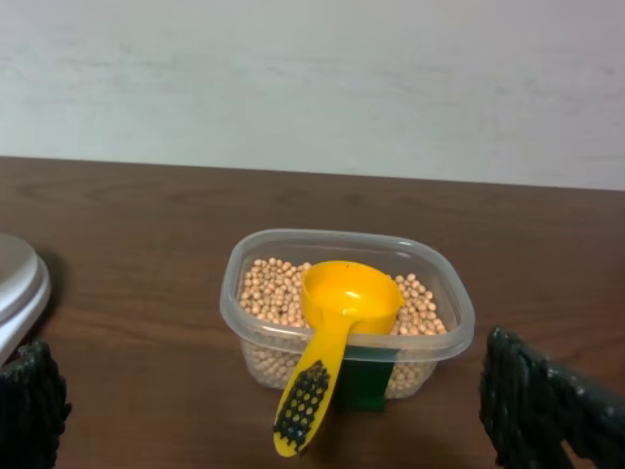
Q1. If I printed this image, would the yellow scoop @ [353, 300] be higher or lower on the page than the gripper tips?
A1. Higher

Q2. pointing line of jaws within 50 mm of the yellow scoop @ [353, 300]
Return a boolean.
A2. False

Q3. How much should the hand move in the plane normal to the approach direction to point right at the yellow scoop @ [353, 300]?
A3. Right 61 mm; down 88 mm

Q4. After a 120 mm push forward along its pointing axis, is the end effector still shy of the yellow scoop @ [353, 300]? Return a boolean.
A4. True

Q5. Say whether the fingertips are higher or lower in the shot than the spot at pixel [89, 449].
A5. Higher

